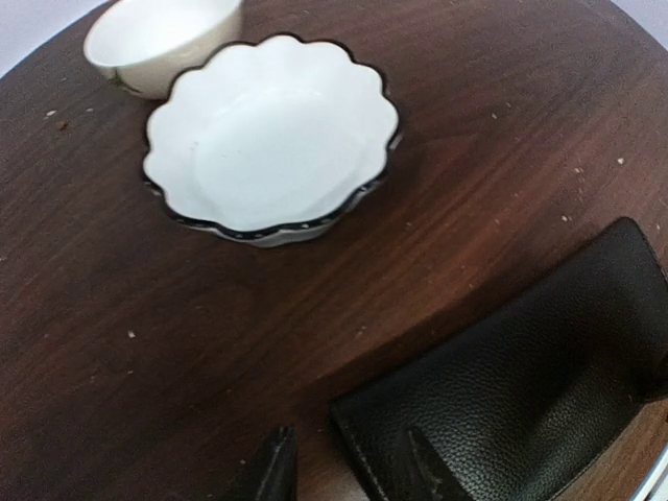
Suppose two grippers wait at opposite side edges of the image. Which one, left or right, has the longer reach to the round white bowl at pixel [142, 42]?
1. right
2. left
1. right
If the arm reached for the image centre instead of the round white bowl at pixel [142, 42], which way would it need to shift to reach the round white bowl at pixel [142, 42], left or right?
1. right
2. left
2. left
